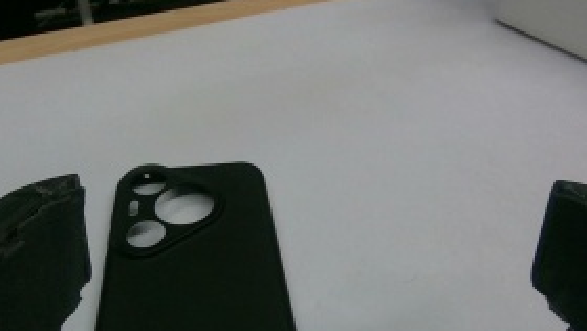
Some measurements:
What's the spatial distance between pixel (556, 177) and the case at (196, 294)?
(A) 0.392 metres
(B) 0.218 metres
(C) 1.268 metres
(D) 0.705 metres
(B)
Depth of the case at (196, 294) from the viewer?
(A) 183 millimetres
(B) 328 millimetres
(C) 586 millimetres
(A)
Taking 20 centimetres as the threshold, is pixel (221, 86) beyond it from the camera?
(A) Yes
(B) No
(A)
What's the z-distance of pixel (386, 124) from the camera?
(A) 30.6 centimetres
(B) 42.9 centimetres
(A)
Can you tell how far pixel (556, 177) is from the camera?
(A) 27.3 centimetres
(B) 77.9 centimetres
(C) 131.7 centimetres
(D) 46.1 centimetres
(A)
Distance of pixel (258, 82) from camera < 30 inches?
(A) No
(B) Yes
(B)
